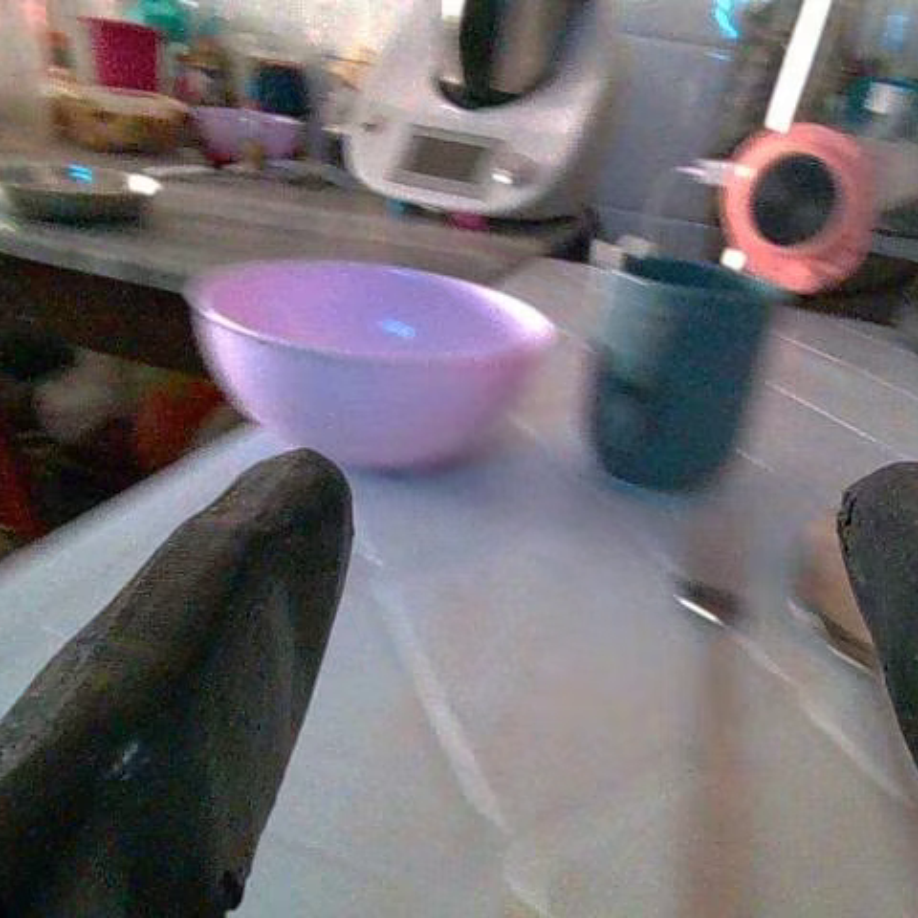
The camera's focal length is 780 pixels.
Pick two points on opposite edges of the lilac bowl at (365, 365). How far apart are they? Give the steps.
Actual span ≈ 12.5 cm
Opposite edges: (207, 365), (536, 365)
Apparent span = 536 - 207 = 329 px
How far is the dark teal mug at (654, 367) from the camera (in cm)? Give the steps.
Actual span ≈ 6.6 cm
Opposite edges: (595, 348), (746, 397)
Apparent span = √((746 - 595)² + (397 - 348)²) = 159 px
Depth = focal length · actual span / apparent span = 780 · 6.6 / 159 = 32.4 cm
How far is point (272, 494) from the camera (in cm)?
8.3
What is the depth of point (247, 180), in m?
0.906
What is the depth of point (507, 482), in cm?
33.0
